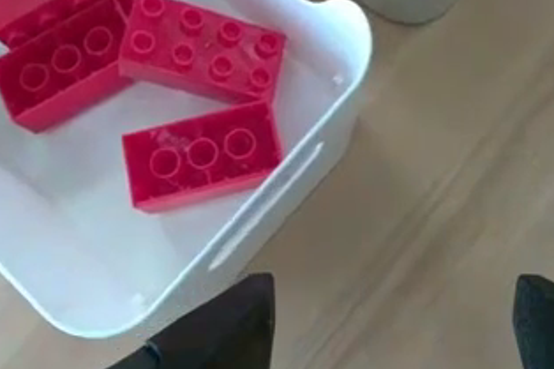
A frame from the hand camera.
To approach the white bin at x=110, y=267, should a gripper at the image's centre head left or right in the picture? left
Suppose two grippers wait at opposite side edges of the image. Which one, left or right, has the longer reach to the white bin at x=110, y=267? right
